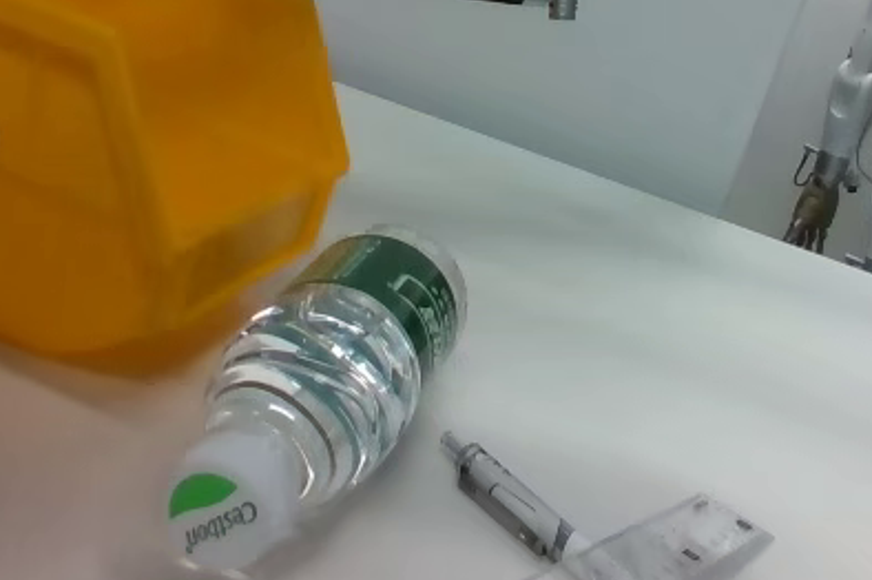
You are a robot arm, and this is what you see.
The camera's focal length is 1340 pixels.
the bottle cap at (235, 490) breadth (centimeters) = 3
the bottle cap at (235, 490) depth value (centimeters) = 34
